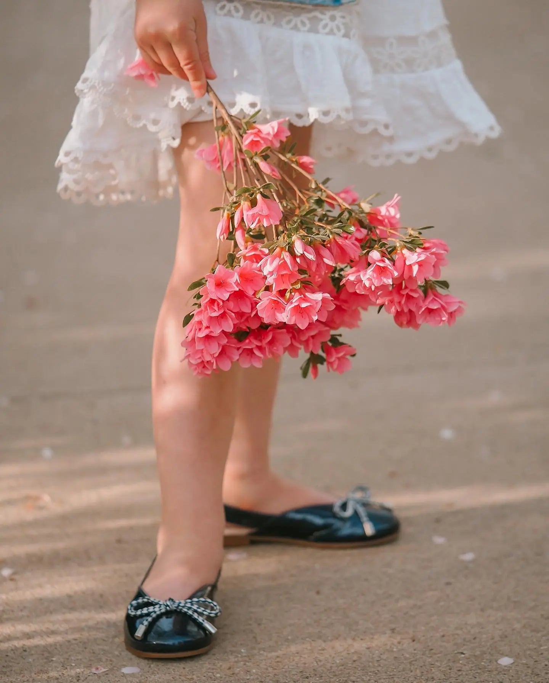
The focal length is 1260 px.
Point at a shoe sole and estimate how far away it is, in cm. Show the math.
Pixel: (305, 543)
Endpoints: (223, 541), (395, 539)
Size in the image = sqrt((395 - 223)^2 + (541 - 539)^2) = 172 px
Real size ≈ 16.5 cm
Depth = focal length * real size / size in the image = 1260 * 16.5 / 172 = 120.9 cm
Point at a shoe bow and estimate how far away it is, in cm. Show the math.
Pixel: (172, 606)
Endpoints: (127, 611), (220, 610)
Size in the image = sqrt((220 - 127)^2 + (611 - 610)^2) = 93 px
Real size ≈ 7.6 cm
Depth = focal length * real size / size in the image = 1260 * 7.6 / 93 = 103.0 cm
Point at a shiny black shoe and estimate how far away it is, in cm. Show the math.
Pixel: (319, 524)
Endpoints: (226, 531), (398, 520)
Size in the image = sqrt((398 - 226)^2 + (531 - 520)^2) = 172 px
Real size ≈ 16.5 cm
Depth = focal length * real size / size in the image = 1260 * 16.5 / 172 = 120.9 cm
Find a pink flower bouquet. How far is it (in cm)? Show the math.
Pixel: (302, 259)
Endpoints: (132, 65), (449, 324)
Size in the image = sqrt((449 - 132)^2 + (324 - 65)^2) = 409 px
Real size ≈ 31.1 cm
Depth = focal length * real size / size in the image = 1260 * 31.1 / 409 = 95.8 cm
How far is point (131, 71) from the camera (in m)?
1.032
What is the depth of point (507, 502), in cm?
127.2
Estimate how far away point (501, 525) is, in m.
1.230
